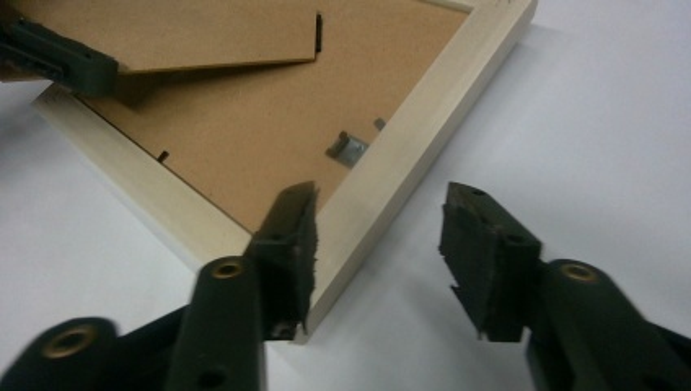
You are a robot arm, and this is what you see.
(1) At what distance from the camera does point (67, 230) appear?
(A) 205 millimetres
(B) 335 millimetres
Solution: A
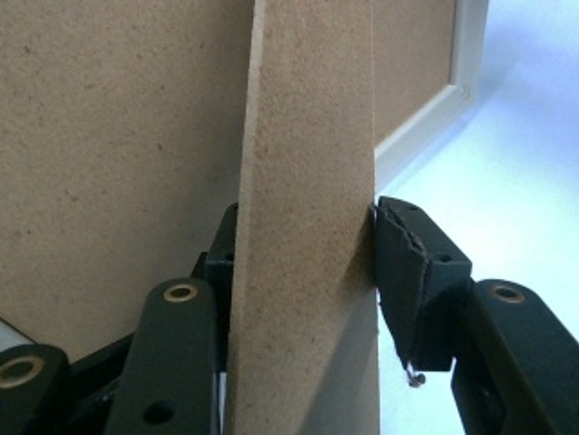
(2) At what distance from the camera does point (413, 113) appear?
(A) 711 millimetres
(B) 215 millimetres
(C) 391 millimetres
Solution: B
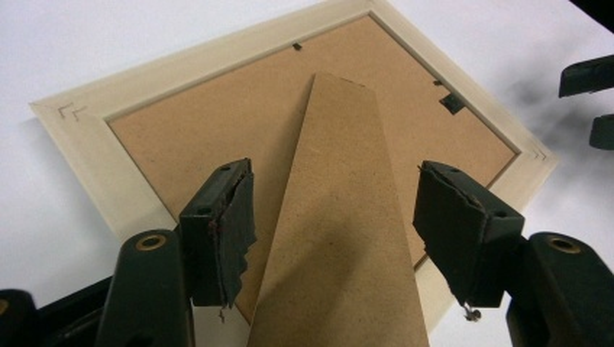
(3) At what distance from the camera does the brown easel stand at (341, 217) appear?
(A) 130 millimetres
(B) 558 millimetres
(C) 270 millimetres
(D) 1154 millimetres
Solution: A
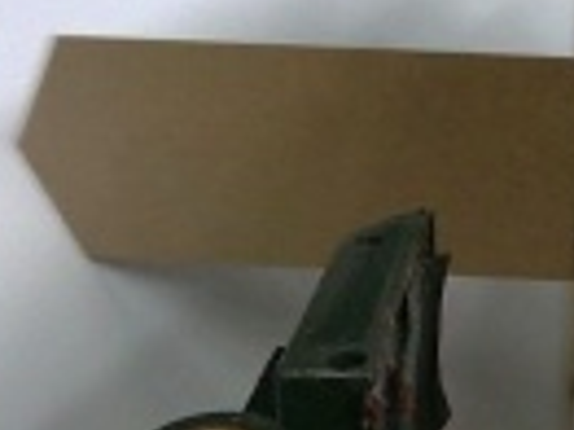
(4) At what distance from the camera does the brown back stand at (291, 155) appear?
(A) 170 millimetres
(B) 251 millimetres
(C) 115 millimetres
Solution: B
